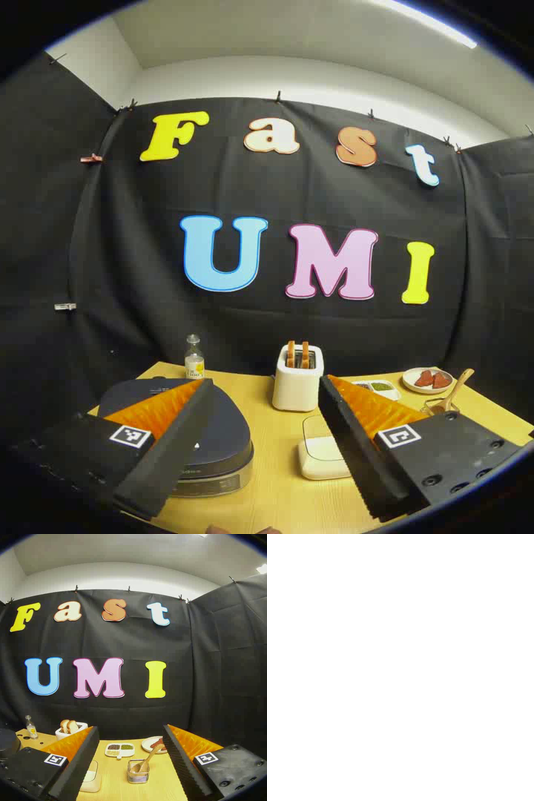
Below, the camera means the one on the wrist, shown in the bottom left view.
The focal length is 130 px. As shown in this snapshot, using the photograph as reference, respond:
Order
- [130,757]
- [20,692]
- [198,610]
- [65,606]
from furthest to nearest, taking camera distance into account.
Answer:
[198,610], [65,606], [20,692], [130,757]

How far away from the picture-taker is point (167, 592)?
1395 mm

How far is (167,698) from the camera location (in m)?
0.985

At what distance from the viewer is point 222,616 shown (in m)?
0.948

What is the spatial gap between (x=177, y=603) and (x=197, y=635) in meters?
0.537

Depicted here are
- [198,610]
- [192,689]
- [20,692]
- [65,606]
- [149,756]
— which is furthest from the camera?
[198,610]

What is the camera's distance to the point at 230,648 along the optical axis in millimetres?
849

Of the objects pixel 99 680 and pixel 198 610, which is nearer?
pixel 99 680

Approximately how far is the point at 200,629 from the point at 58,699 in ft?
4.697

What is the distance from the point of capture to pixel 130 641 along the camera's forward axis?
3.326 feet

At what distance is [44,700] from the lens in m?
0.762

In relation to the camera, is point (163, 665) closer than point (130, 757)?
No

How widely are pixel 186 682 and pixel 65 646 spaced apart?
1.030m

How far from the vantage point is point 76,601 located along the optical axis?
3.014 feet

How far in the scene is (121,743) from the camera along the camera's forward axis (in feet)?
2.209

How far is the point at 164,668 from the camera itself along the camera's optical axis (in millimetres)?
1032

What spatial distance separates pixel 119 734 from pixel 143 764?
1.806 feet

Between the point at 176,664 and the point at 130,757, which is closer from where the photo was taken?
the point at 130,757

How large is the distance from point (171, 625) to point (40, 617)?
3.903 ft

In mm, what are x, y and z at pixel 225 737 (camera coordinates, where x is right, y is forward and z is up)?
(709, 672, -603)

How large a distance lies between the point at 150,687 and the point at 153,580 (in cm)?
150.6

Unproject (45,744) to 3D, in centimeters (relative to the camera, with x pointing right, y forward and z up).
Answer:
(-53.6, 52.9, -53.4)

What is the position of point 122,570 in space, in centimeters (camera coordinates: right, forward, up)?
(-12.5, 117.6, 135.5)
